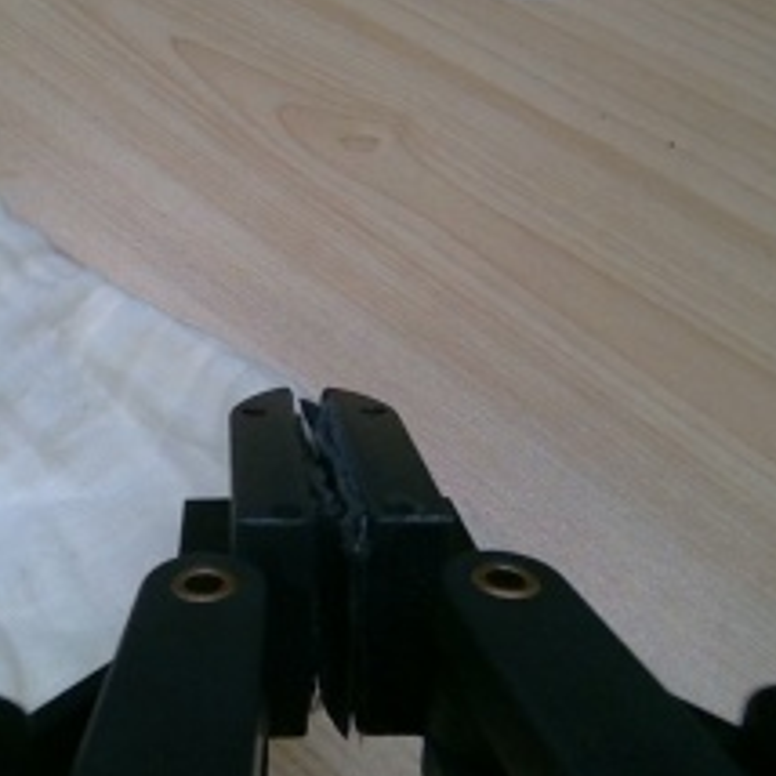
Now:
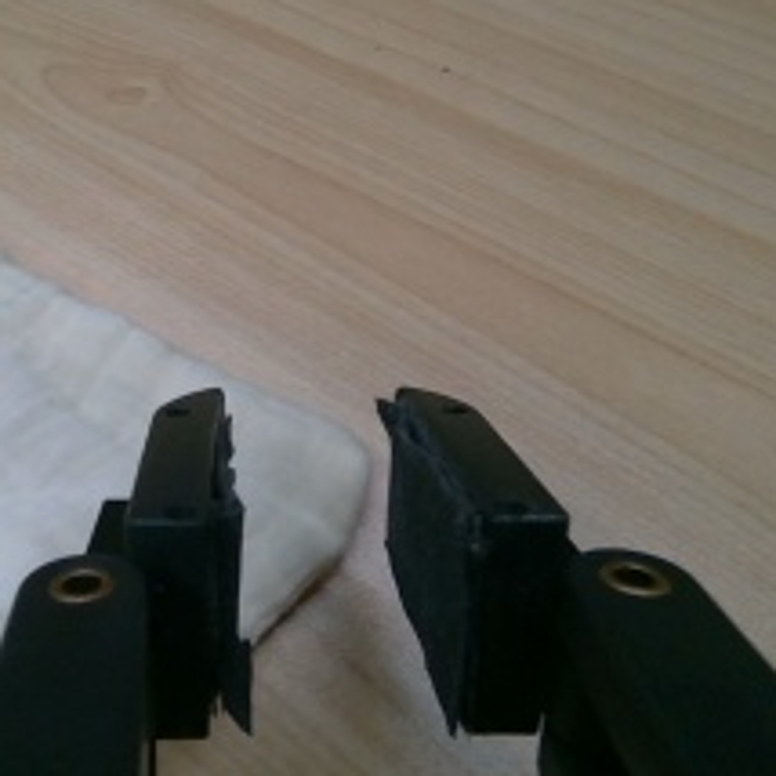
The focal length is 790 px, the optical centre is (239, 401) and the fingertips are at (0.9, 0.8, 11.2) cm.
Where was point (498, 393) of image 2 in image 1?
[733, 483]
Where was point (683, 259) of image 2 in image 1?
out of view
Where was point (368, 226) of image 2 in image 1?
[601, 302]
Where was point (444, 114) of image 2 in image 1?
[670, 191]
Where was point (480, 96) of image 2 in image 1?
[705, 174]
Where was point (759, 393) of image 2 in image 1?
out of view
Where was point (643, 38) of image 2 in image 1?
out of view
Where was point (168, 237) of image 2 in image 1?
[411, 295]
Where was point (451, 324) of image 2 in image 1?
[686, 410]
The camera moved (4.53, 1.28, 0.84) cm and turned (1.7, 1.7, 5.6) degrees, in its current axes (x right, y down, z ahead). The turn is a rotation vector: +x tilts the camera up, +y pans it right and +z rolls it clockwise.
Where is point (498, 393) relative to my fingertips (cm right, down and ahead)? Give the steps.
Same point in image 1: (733, 483)
Lens distortion: small
Without the rotation = (733, 483) rotated by (-1.7, -1.7, -5.6) degrees = (709, 458)
Shift in x = 709 - 498 = 211 px
Pixels from centre = 709 - 239 = 470 px
Depth = (focal length * move right - pixels from centre * move ahead) / shift = (790 * 4.53 - 470 * 0.84) / 211 = (3578.7 - 394.8) / 211 = 3183.9 / 211 = 15.1 cm
Right of the camera = (x - centre x) * depth / focal length = (498 - 239) * 15.1 / 790 = 5.0 cm
Down from the camera = (y - centre y) * depth / focal length = (393 - 401) * 15.1 / 790 = -0.2 cm
Offset = (right, down, depth) - fingertips = (5.0, -0.2, 15.1) - (0.9, 0.8, 11.2) = (4.1, -1.0, 3.9) cm
Between the fingers? no
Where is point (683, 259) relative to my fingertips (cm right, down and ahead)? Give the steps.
Same point in image 1: out of view, so can't triangulate
Depth: about 16.3 cm
Right of the camera = (x - centre x) * depth / focal length = (683 - 239) * 16.3 / 790 = 9.2 cm
Down from the camera = (y - centre y) * depth / focal length = (259 - 401) * 16.3 / 790 = -2.9 cm
Offset = (right, down, depth) - fingertips = (9.2, -2.9, 16.3) - (0.9, 0.8, 11.2) = (8.3, -3.7, 5.1) cm
Between the fingers? no
